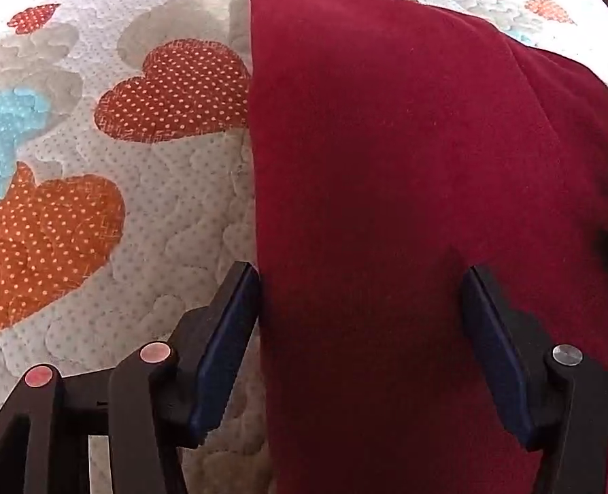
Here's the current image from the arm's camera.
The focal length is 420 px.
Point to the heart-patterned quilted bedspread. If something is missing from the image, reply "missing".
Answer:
(23, 151)
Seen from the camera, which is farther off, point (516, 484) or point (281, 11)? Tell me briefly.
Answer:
It would be point (281, 11).
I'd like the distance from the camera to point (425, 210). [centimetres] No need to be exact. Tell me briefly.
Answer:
It's about 12 cm away.
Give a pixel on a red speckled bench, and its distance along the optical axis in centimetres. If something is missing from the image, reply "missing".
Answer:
missing
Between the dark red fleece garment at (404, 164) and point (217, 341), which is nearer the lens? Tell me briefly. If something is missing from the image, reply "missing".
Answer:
That would be point (217, 341).
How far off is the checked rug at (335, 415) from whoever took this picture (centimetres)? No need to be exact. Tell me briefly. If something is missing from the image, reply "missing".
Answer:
missing
